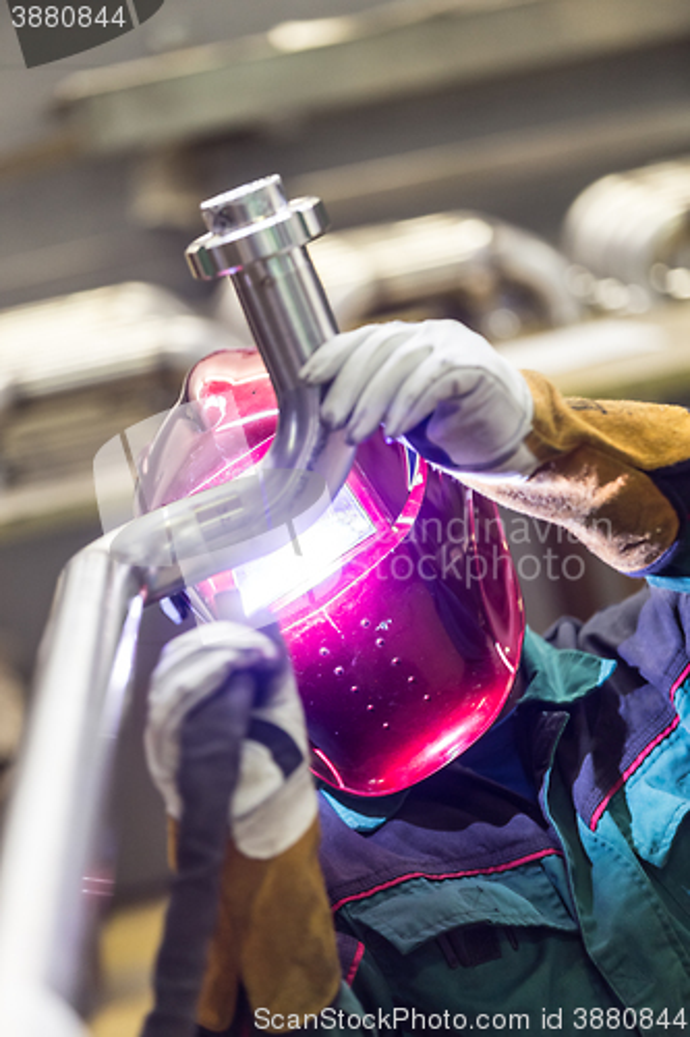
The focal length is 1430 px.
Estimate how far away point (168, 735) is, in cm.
77.8
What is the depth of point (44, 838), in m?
0.69
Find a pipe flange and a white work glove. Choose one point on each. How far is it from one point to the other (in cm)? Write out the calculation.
Pipe flange: at (253, 229), depth ≈ 91.8 cm
White work glove: at (264, 745), depth ≈ 82.3 cm
Difference across the image ≈ 31.7 cm
Depth difference = 91.8 - 82.3 = 9.5 cm
Straight-line distance = sqrt(difference across the image^2 + depth difference^2) = sqrt(31.7^2 + 9.5^2) = 33.1 cm
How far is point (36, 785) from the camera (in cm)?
71.5
